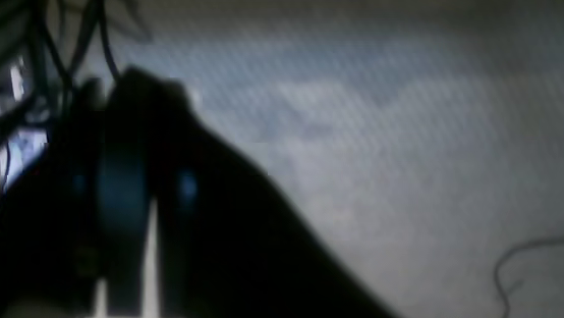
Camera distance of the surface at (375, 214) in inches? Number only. 29.3
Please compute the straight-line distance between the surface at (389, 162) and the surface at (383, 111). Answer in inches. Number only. 2.6
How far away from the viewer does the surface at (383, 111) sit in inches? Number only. 27.2
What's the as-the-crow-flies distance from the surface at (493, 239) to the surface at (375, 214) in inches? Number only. 6.2
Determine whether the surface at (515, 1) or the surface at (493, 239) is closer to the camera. surface at (515, 1)
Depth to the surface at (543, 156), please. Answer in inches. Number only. 30.0
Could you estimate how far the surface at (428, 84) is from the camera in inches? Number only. 27.2
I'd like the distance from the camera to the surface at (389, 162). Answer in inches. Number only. 28.3
